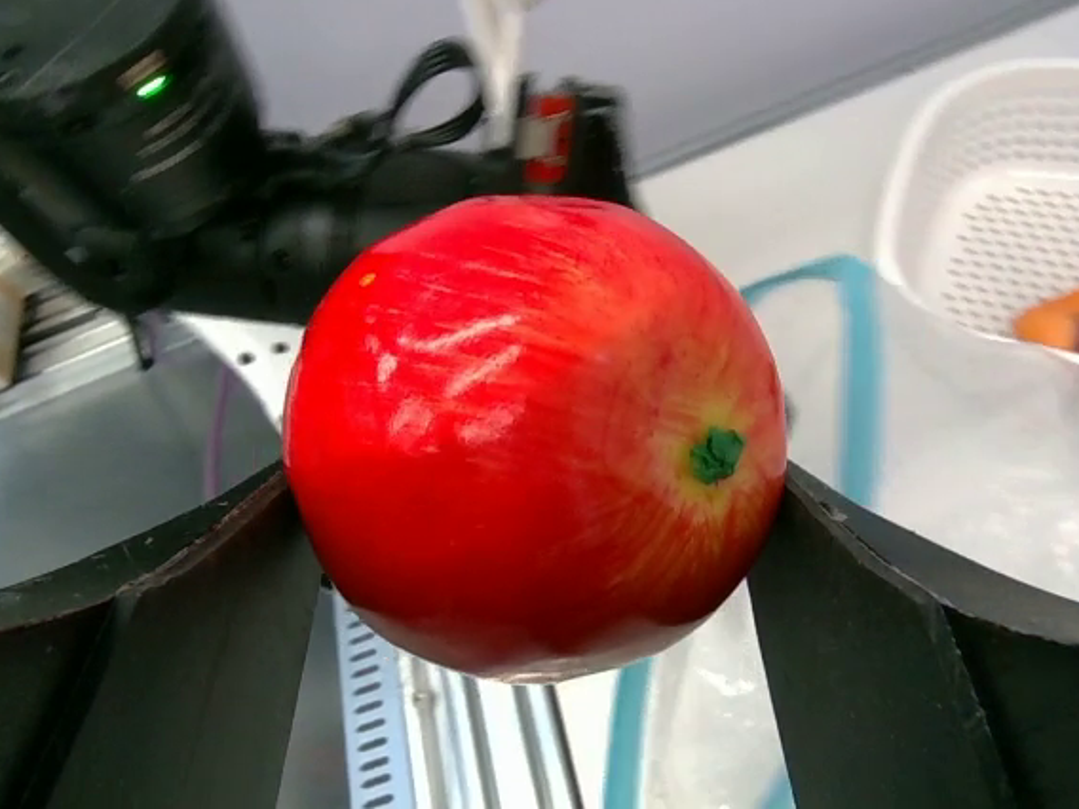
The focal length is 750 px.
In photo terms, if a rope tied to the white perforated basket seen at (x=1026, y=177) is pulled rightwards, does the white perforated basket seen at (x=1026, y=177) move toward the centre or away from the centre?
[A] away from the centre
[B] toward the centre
[A] away from the centre
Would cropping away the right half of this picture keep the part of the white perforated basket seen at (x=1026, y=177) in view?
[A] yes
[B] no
[B] no
